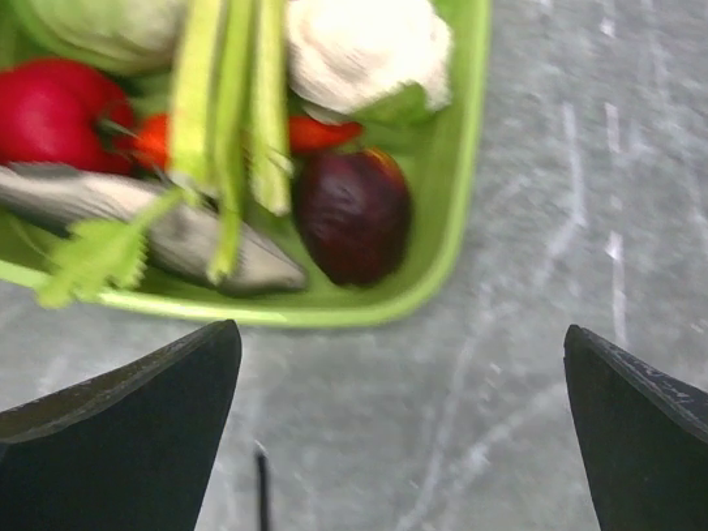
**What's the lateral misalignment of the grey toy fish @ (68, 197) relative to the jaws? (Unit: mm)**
Left 167 millimetres

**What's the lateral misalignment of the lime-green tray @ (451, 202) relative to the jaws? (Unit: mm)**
Right 21 millimetres

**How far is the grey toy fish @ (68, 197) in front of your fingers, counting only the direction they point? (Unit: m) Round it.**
Approximately 0.12 metres

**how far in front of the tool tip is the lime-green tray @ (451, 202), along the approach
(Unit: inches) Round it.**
Approximately 6 inches

